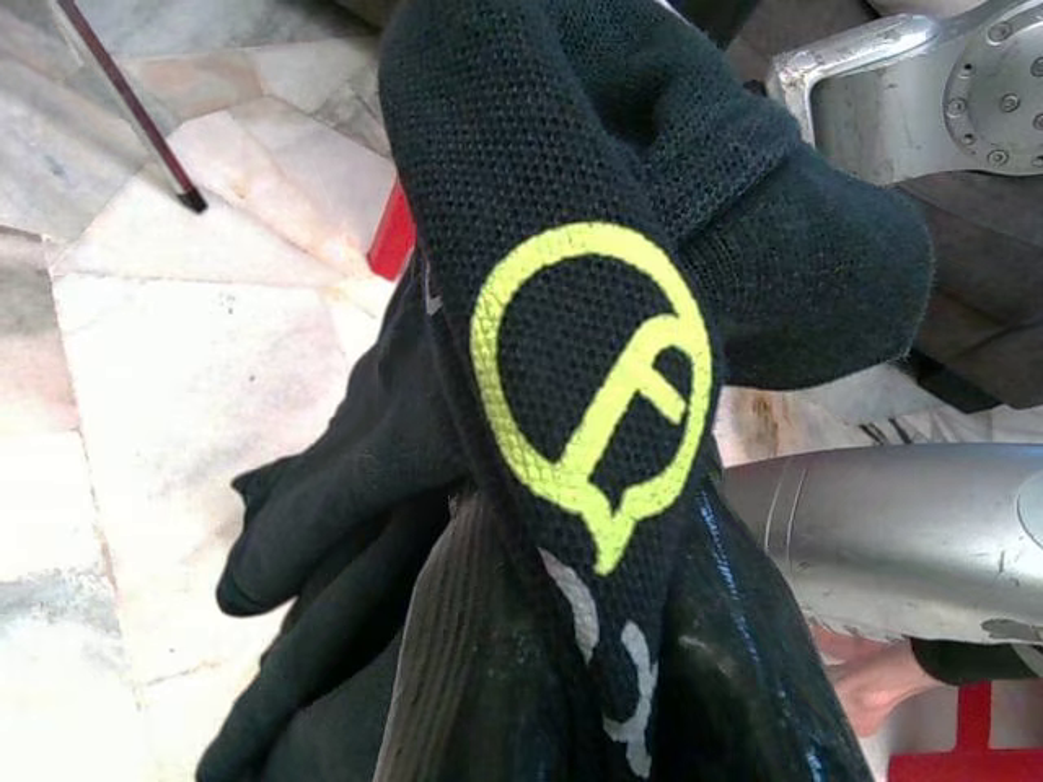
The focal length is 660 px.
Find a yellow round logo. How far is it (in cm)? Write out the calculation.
Pixel: (559, 481)
Edges: (503, 261), (686, 479)
Size in the image = sqrt((686 - 503)^2 + (479 - 261)^2) = 285 px
Actual size ≈ 2.6 cm
Distance = focal length * actual size / size in the image = 660 * 2.6 / 285 = 6.0 cm
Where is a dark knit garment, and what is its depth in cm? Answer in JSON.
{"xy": [636, 243], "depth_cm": 6.0}
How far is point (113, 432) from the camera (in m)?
0.78
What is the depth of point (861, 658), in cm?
75.8
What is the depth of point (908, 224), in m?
0.09
